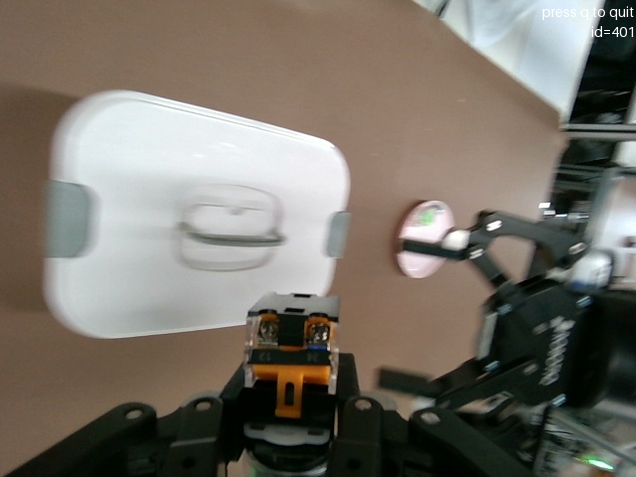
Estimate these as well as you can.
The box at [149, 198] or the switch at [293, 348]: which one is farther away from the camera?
The box.
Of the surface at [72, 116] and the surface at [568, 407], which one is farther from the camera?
The surface at [72, 116].
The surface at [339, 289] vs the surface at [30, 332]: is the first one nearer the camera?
No.
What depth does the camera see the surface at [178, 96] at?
About 499 millimeters.
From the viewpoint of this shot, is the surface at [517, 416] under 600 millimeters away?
Yes.
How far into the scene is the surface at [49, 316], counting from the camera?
About 472 millimeters.
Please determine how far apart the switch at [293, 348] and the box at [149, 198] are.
About 297 millimeters.
